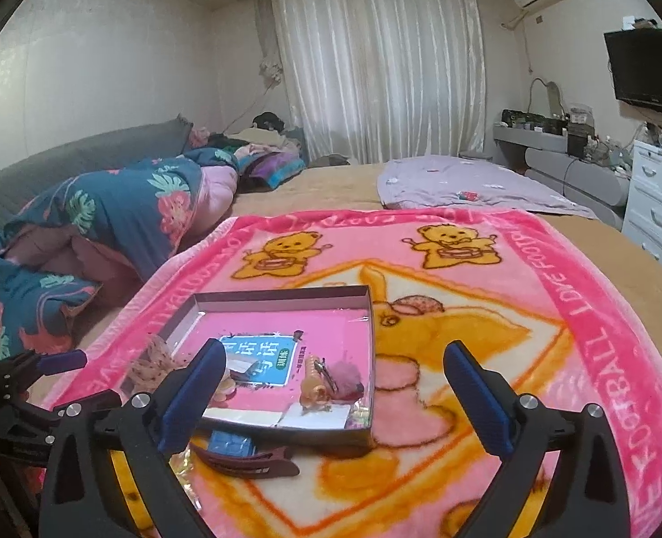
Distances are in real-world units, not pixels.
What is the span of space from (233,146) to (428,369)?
85.15 inches

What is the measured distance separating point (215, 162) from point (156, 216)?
609 millimetres

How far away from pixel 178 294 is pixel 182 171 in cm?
39.9

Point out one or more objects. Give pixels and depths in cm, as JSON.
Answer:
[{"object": "dark red hair clip", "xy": [248, 459], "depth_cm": 18.7}, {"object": "pink pompom", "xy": [346, 374], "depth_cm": 25.9}]

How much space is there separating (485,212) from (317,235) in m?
0.47

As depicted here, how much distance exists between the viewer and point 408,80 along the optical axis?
6.945 ft

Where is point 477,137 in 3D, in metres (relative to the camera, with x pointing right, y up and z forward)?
(1.503, 1.361, 2.303)

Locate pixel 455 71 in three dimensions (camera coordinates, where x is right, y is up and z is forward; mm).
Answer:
(1222, 1949, 1975)

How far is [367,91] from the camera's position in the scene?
2.24 m

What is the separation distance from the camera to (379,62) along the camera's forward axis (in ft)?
6.78

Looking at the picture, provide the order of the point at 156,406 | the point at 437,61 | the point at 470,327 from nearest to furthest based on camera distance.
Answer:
the point at 156,406, the point at 470,327, the point at 437,61

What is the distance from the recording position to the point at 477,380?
0.262ft

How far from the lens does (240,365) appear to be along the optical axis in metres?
0.30

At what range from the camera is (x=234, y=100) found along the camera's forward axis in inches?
95.20

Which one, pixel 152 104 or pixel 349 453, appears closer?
pixel 349 453

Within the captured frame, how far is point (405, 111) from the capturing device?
7.502 ft

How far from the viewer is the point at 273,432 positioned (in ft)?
0.69

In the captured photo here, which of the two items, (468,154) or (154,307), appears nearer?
(154,307)
